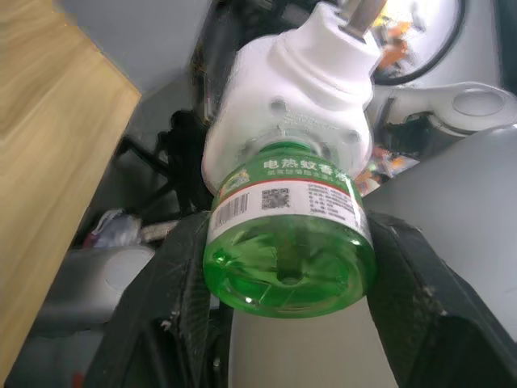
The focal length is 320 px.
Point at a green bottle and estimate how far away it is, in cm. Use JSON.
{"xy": [289, 234], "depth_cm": 6.7}
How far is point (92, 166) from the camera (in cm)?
37.4
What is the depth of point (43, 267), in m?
0.271
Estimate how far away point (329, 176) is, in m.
0.077
